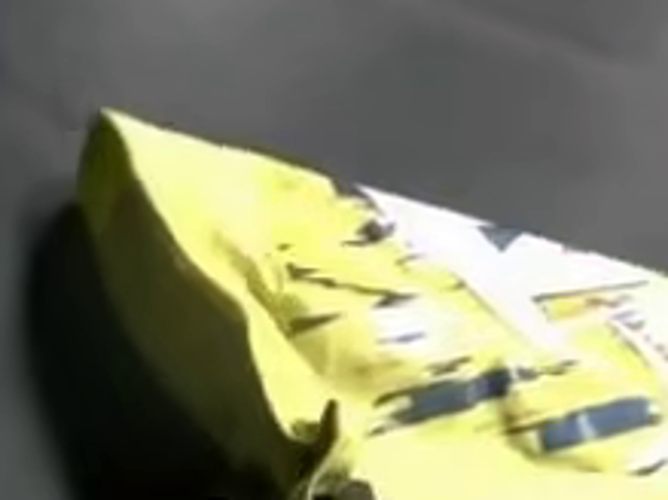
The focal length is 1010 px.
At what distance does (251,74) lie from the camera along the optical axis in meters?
0.329

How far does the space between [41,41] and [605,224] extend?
0.198m

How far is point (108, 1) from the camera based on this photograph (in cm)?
32.2

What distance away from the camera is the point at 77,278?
26.0 cm

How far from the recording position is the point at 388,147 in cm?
33.3

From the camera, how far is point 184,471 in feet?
0.826

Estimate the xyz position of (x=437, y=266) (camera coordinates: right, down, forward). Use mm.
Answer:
(30, 5, 298)

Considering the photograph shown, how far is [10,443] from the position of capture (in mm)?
213

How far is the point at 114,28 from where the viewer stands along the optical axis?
0.315 metres

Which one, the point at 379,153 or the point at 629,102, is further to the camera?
the point at 629,102

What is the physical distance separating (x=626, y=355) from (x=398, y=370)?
74 millimetres

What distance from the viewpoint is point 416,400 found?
278 mm

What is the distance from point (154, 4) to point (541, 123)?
0.491ft

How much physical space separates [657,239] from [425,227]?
97 millimetres

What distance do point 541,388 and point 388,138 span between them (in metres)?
0.100

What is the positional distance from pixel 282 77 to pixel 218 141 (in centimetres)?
4.4

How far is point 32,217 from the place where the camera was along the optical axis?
25.5cm

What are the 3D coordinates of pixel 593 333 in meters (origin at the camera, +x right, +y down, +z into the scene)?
(0.076, 0.025, 0.304)

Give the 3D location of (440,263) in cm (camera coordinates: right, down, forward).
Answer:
(3.1, 0.4, 29.9)
